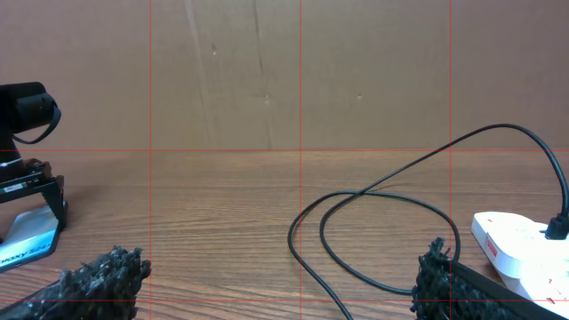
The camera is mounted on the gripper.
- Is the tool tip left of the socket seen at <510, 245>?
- Yep
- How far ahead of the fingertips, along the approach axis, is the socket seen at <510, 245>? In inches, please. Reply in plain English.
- I'd say 5.6 inches.
